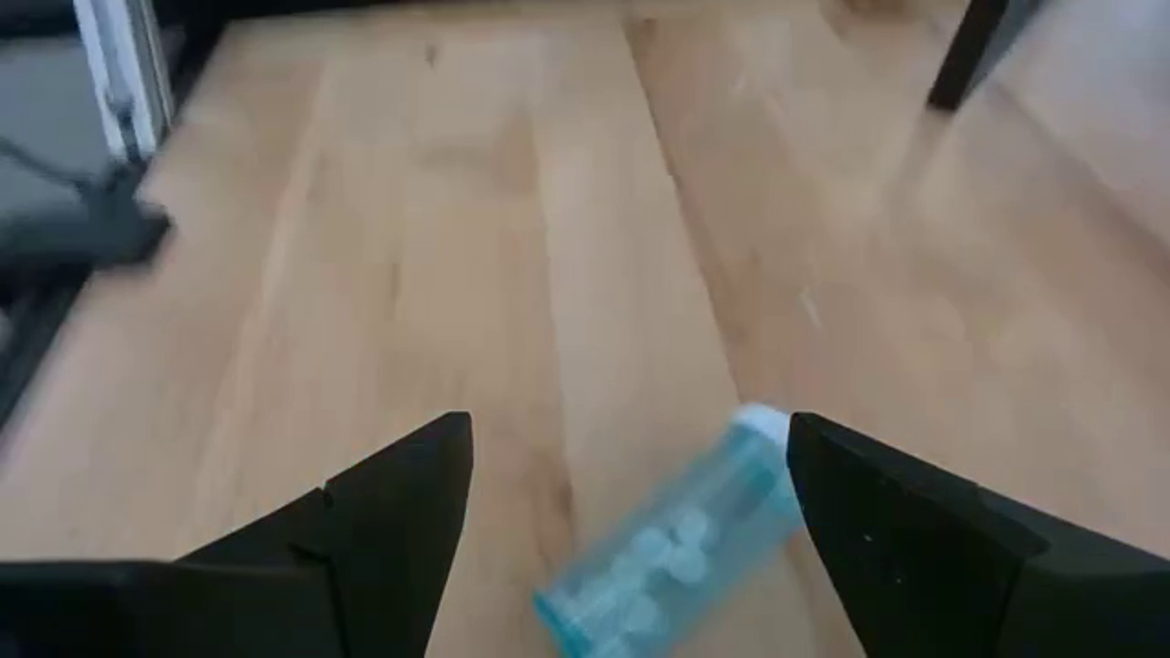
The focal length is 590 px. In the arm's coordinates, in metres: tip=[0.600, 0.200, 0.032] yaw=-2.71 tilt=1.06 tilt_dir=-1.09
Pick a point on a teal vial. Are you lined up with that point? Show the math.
Teal vial: at (680, 545)
Spot straight below the gripper: (639, 507)
Gap right in the picture ≈ 0.009 m
Gap up in the picture ≈ -0.010 m
Picture right, in the arm's axes = (cos(yaw), sin(yaw)) = (cos(-2.71), sin(-2.71)) = (-0.908, -0.418)
Picture up, in the arm's axes = (-sin(yaw), cos(yaw)) = (0.418, -0.908)
Move = gap right * picture right + gap up * picture up = 0.009 * (-0.908, -0.418) + (-0.010) * (0.418, -0.908) = (-0.012, 0.005) m
Goal = tip + move = (0.600, 0.200) + (-0.012, 0.005) = (0.588, 0.205) m
Length of the move = sqrt((-0.012)^2 + 0.005^2) = 0.013 m
Lined up (within 0.02 m)? 0.013 < 0.02, so yes
